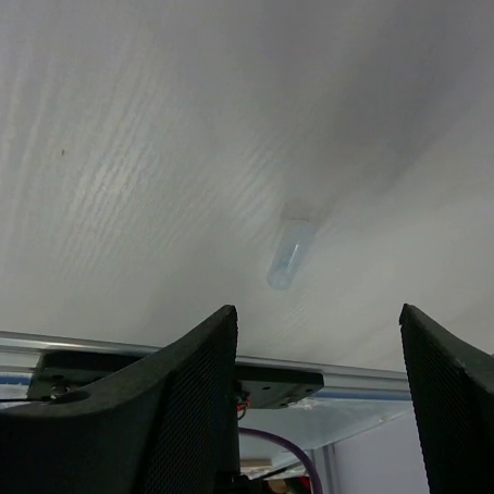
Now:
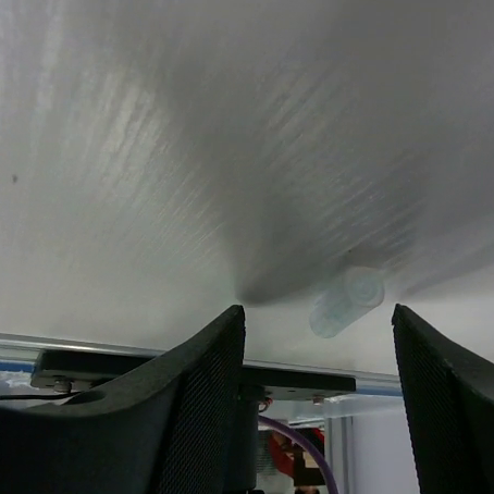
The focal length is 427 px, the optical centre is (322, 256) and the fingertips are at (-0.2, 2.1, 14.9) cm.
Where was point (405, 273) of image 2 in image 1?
[333, 223]
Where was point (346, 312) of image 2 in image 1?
[290, 256]
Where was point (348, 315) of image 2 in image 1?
[292, 261]
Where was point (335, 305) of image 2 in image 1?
[282, 254]
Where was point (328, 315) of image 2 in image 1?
[279, 265]
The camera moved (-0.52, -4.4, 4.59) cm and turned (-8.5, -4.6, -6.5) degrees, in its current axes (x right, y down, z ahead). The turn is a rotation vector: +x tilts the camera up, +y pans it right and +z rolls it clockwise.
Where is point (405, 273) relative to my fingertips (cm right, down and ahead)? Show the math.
Match in image 1: (333, 223)
Lens distortion: small
Corrected for the turn = (333, 223) rotated by (8.5, 4.6, 6.5) degrees = (376, 161)
Parallax in y = 161 - 273 = -112 px
Pixels from centre = 161 - 256 = -95 px
Depth = (focal length * move down - pixels from centre * move ahead) / parallax = (427 * (-4.4) - (-95) * 4.59) / (-112) = (-1878.8 - (-436.05)) / (-112) = -1442.75 / (-112) = 12.9 cm
Right of the camera = (x - centre x) * depth / focal length = (405 - 322) * 12.9 / 427 = 2.5 cm
Down from the camera = (y - centre y) * depth / focal length = (273 - 256) * 12.9 / 427 = 0.5 cm
From the fingertips = (right, down, depth) - fingertips = (2.5, 0.5, 12.9) - (-0.2, 2.1, 14.9) = (2.7, -1.6, -2.0) cm
Between the fingers? no
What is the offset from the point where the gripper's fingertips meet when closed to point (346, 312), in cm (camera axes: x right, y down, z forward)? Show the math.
Match in image 1: (290, 256)
Lens distortion: small
Corrected for the turn = (290, 256) rotated by (8.5, 4.6, 6.5) degrees = (328, 191)
Parallax in y = 191 - 312 = -121 px
Pixels from centre = 191 - 256 = -65 px
Depth = (focal length * move down - pixels from centre * move ahead) / parallax = (427 * (-4.4) - (-65) * 4.59) / (-121) = (-1878.8 - (-298.35)) / (-121) = -1580.45 / (-121) = 13.1 cm
Right of the camera = (x - centre x) * depth / focal length = (346 - 322) * 13.1 / 427 = 0.7 cm
Down from the camera = (y - centre y) * depth / focal length = (312 - 256) * 13.1 / 427 = 1.7 cm
From the fingertips = (right, down, depth) - fingertips = (0.7, 1.7, 13.1) - (-0.2, 2.1, 14.9) = (0.9, -0.4, -1.8) cm
Between the fingers? maybe
